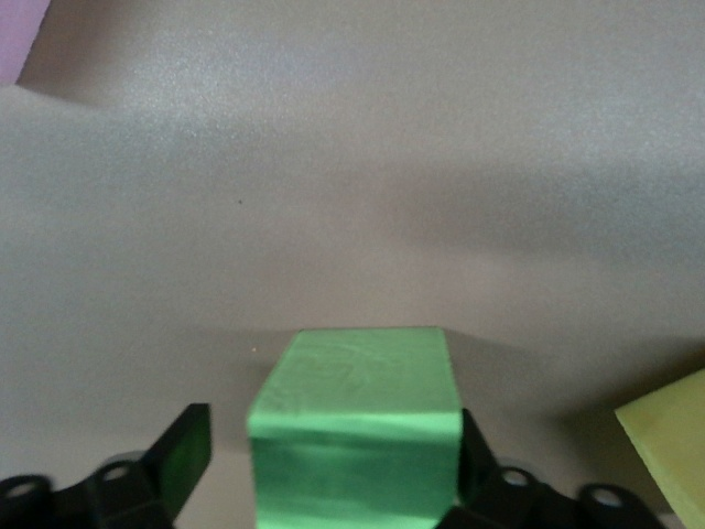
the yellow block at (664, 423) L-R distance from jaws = right by 0.123 meters
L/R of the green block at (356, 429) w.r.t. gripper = right
